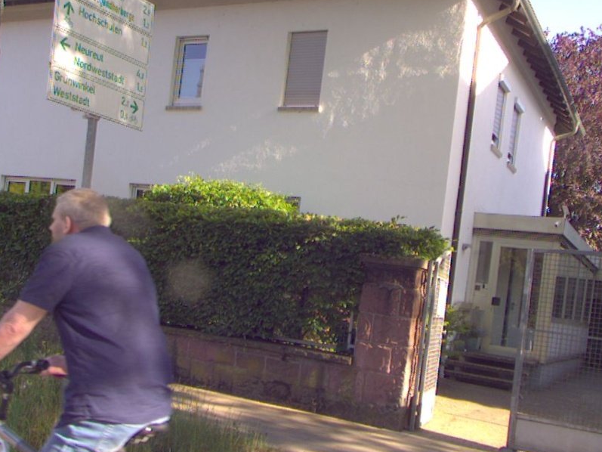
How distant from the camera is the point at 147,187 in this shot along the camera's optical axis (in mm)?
16042

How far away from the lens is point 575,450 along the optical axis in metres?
7.18

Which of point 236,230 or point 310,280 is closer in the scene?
point 310,280

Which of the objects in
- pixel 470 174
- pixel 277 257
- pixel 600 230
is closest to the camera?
pixel 277 257

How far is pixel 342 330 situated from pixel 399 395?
3.32ft

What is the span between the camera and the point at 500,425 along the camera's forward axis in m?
9.17

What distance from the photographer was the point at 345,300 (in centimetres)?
965

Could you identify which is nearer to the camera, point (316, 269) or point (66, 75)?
point (66, 75)

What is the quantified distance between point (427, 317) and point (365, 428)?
4.35ft

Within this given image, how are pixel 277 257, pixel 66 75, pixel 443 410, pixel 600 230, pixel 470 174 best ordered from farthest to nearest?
pixel 600 230, pixel 470 174, pixel 443 410, pixel 277 257, pixel 66 75

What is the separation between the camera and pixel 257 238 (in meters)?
8.74

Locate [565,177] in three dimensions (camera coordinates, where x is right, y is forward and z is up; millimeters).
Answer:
(15925, 45969, 2756)

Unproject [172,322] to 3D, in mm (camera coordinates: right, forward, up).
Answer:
(-419, 2401, -303)

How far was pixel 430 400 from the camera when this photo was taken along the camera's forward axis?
857cm

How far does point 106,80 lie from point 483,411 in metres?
6.93

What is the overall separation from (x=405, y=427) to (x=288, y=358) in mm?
1507

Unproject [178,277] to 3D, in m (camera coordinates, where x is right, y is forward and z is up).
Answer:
(-0.42, 2.54, -0.17)

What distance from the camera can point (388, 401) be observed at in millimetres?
7863

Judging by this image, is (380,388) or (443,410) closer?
(380,388)

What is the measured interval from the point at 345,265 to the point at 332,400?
1440 mm

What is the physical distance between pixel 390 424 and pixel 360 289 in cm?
144

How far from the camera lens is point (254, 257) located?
28.5 feet

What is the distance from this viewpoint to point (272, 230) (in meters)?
8.75
